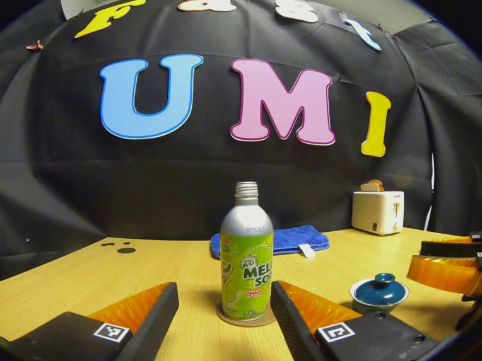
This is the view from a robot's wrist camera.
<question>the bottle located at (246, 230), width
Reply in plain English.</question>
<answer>I'd put it at 2.3 inches.</answer>
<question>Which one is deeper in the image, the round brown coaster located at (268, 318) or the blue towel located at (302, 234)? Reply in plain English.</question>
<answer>The more distant is the blue towel.</answer>
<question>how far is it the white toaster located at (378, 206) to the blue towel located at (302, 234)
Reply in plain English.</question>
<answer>Looks like 12.5 inches.</answer>
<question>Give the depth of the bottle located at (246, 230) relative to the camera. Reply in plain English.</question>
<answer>I'd say 7.9 inches.</answer>
